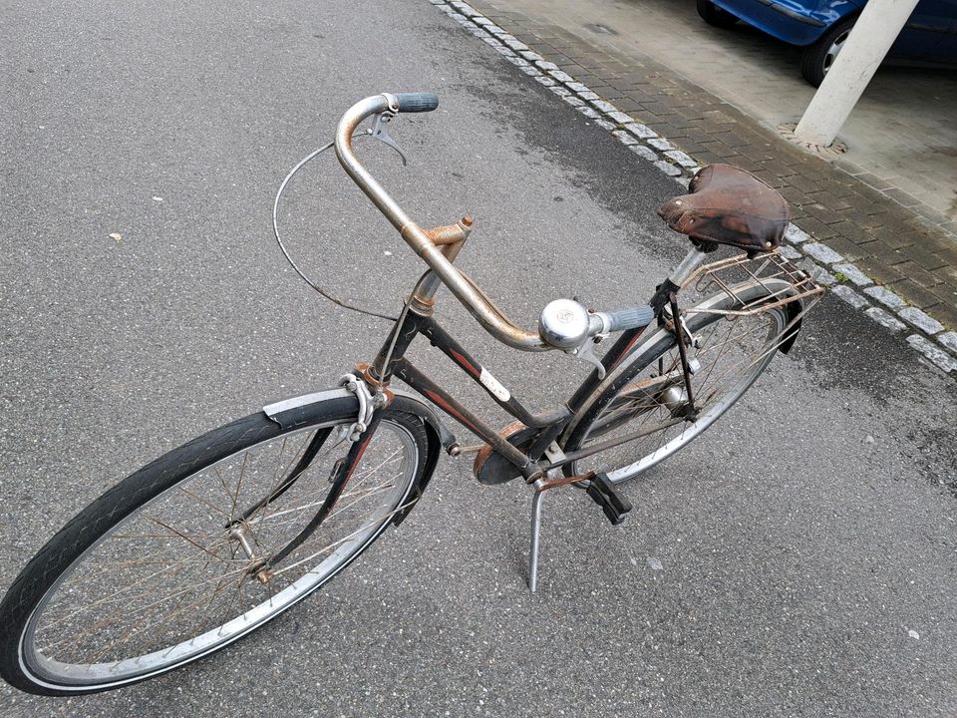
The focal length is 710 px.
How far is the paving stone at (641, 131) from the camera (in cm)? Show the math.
Edge pixels: (625, 126), (658, 136)
True size ≈ 27.0 cm
Apparent size = sqrt((658 - 625)^2 + (136 - 126)^2) = 34 px
Depth = focal length * true size / apparent size = 710 * 27.0 / 34 = 563.8 cm
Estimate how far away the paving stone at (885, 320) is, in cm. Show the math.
Edge pixels: (867, 308), (904, 331)
True size ≈ 25.8 cm
Apparent size = sqrt((904 - 867)^2 + (331 - 308)^2) = 44 px
Depth = focal length * true size / apparent size = 710 * 25.8 / 44 = 416.3 cm
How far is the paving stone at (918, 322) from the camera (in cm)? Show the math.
Edge pixels: (902, 308), (939, 331)
True size ≈ 26.5 cm
Apparent size = sqrt((939 - 902)^2 + (331 - 308)^2) = 44 px
Depth = focal length * true size / apparent size = 710 * 26.5 / 44 = 427.6 cm
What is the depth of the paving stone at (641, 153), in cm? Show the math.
Edge pixels: (629, 144), (657, 159)
True size ≈ 23.8 cm
Apparent size = sqrt((657 - 629)^2 + (159 - 144)^2) = 32 px
Depth = focal length * true size / apparent size = 710 * 23.8 / 32 = 528.1 cm
